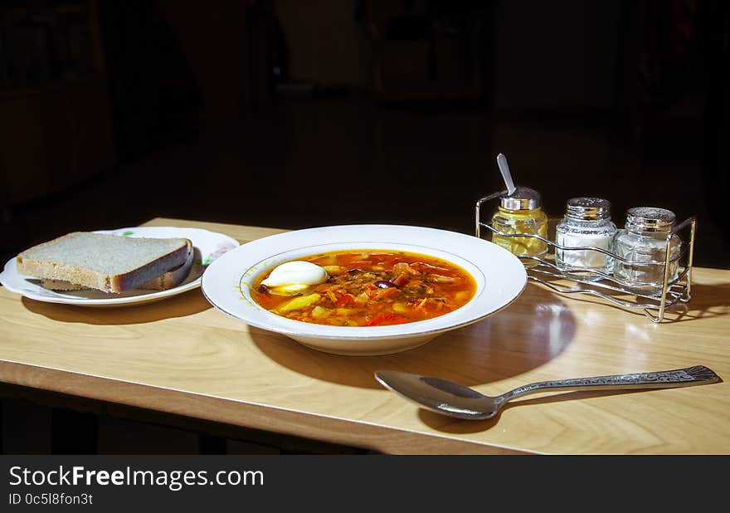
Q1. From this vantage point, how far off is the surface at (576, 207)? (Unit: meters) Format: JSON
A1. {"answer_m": 0.761}

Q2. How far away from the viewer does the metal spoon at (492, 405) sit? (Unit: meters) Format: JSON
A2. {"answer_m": 0.620}

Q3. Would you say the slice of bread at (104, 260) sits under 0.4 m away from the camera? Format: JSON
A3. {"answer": false}

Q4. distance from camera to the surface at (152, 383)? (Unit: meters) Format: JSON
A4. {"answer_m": 0.661}

